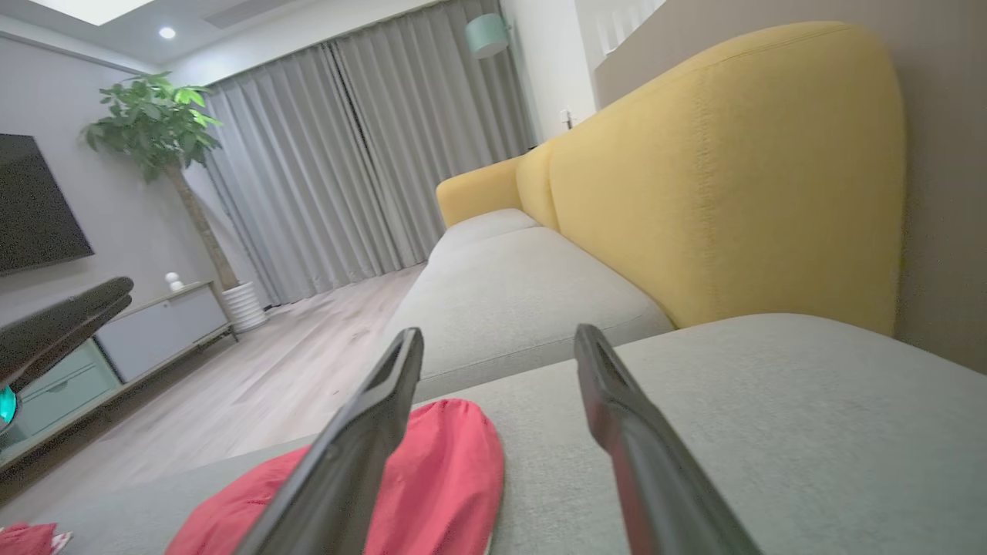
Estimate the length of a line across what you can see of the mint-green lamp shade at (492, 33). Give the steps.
Actual size ≈ 30.3 cm
Opposite edges: (467, 42), (507, 29)
Size in the image = sqrt((507 - 467)^2 + (42 - 29)^2) = 42 px
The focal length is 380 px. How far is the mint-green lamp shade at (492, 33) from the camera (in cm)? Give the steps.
Depth = focal length * actual size / size in the image = 380 * 30.3 / 42 = 274.1 cm
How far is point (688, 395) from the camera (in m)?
0.321
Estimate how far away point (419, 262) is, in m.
3.761
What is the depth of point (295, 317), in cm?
305.2
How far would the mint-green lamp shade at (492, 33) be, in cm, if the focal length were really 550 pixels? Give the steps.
Depth = focal length * actual size / size in the image = 550 * 30.3 / 42 = 396.8 cm
